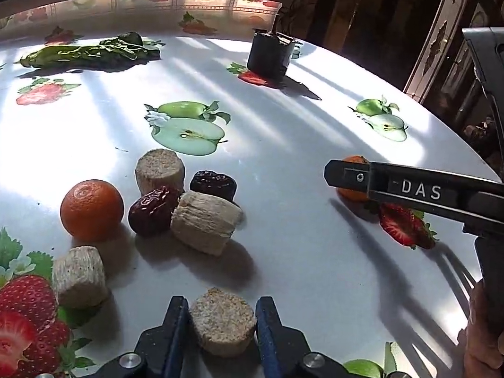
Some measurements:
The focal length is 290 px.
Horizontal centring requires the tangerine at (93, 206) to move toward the right.
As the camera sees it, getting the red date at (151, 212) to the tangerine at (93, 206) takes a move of 2.5 centimeters to the left, 0.3 centimeters up and 1.2 centimeters back.
